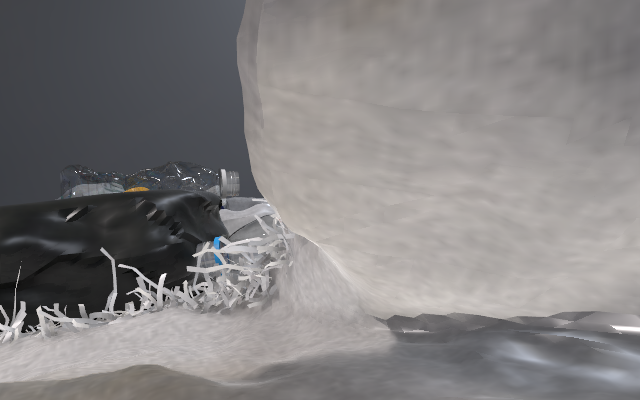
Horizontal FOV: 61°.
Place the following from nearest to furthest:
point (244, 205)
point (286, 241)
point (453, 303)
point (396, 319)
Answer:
point (453, 303) → point (396, 319) → point (286, 241) → point (244, 205)

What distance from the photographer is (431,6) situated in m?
0.10

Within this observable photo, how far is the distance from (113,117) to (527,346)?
210.9cm

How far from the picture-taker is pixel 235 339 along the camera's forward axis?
22.3 centimetres

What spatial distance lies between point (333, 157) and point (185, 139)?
2066mm

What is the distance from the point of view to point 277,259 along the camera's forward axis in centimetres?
24.8

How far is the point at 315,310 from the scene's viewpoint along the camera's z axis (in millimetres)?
216

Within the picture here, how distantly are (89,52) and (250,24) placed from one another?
2164 mm

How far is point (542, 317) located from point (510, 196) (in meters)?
0.05

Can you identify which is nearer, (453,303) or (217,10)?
(453,303)

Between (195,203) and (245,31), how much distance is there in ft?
1.01

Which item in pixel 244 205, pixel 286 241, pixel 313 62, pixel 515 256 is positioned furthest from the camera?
pixel 244 205

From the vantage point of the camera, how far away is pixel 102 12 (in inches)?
80.92

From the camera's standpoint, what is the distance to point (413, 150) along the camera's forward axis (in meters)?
0.12

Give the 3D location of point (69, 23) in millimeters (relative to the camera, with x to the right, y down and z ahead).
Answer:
(-936, -660, 2022)

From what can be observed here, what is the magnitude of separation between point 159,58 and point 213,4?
1.026ft

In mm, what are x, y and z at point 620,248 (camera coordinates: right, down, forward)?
(66, 11, 119)

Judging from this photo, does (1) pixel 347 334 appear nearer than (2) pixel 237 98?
Yes

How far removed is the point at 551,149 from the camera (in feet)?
0.36

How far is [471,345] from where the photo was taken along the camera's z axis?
0.495 ft

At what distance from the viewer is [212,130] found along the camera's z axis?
2141mm

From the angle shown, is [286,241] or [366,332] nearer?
[366,332]

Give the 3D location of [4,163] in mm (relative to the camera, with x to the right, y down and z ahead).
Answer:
(-1131, -131, 1940)
